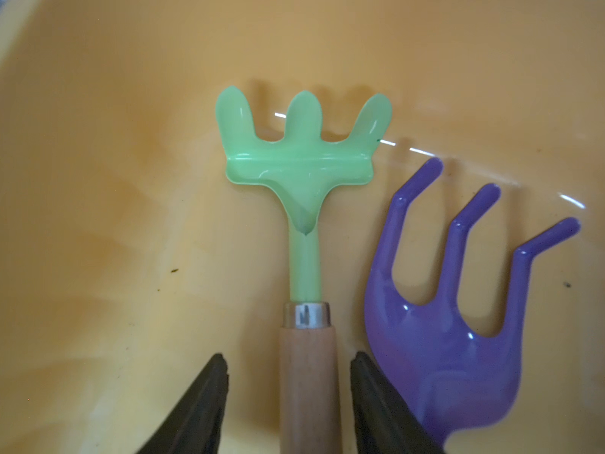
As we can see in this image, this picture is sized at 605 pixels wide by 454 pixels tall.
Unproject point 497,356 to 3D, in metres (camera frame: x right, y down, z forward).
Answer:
(0.080, 0.050, 0.109)

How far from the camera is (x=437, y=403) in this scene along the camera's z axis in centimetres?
10.3

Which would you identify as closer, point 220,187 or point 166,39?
point 166,39

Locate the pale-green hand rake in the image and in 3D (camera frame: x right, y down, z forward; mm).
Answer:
(298, 160), at (-2, -28, 115)

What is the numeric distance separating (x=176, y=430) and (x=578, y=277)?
0.566 feet

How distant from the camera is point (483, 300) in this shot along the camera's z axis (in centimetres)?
12.2

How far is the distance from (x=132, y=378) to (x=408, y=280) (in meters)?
0.125

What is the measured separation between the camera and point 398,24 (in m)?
0.091

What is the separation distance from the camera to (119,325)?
0.320ft

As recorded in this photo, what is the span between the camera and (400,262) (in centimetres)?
12.3

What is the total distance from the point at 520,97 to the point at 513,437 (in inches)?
5.13

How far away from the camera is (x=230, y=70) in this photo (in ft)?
0.349

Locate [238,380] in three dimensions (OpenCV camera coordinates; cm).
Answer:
(-2.7, 6.0, 10.6)

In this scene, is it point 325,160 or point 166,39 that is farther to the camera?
point 325,160

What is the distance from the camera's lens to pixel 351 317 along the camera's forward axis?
0.116 m

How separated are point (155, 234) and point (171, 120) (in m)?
0.046

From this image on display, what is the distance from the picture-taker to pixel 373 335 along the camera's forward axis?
0.106m
